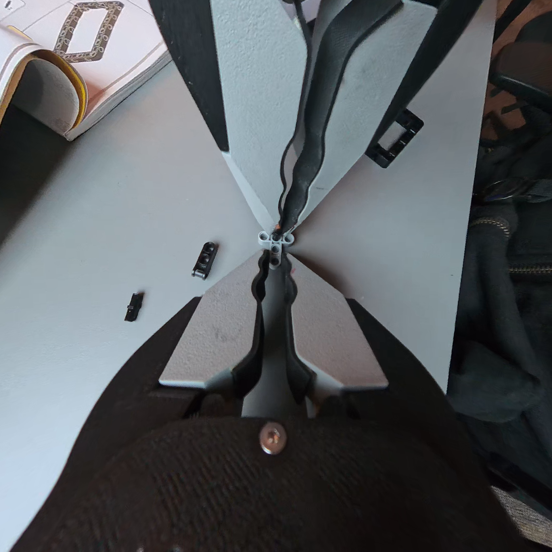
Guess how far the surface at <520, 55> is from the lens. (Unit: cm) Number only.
30.1

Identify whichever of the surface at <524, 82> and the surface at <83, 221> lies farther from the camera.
surface at <524, 82>

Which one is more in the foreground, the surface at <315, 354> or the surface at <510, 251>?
surface at <315, 354>

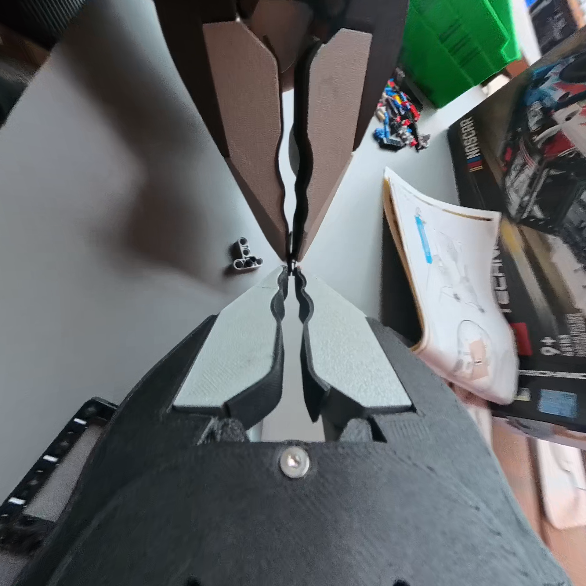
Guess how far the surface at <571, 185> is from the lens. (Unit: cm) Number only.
28.3

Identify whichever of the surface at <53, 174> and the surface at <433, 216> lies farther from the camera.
surface at <433, 216>

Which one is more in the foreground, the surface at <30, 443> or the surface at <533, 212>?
surface at <30, 443>

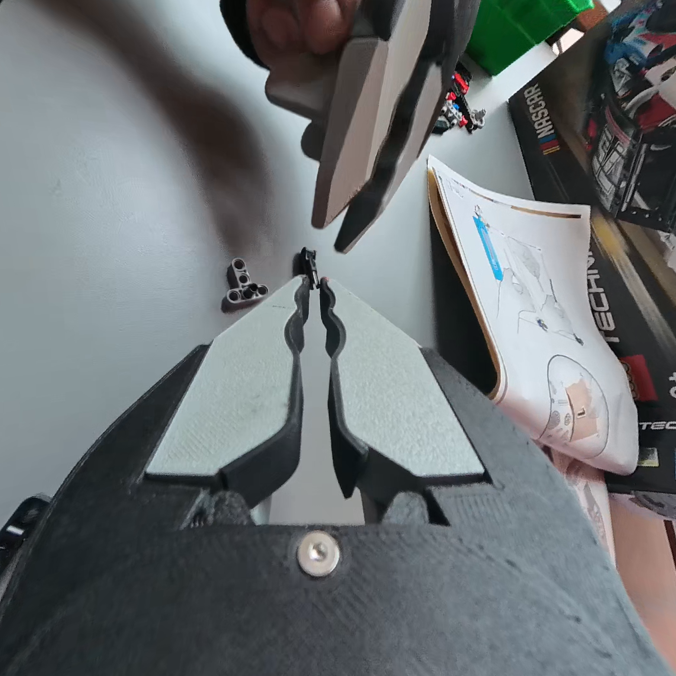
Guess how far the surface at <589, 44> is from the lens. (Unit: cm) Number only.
35.9

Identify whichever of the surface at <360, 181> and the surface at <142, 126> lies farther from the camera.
surface at <142, 126>

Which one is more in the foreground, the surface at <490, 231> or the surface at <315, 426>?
surface at <315, 426>

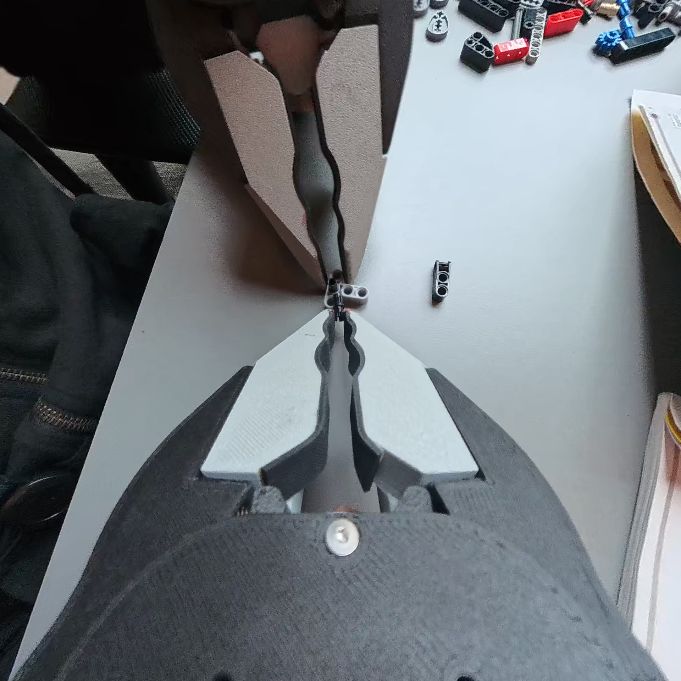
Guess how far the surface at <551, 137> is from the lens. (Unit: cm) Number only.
18.3

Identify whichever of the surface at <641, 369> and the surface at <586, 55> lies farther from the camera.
surface at <586, 55>

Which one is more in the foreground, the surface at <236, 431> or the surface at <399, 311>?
surface at <236, 431>

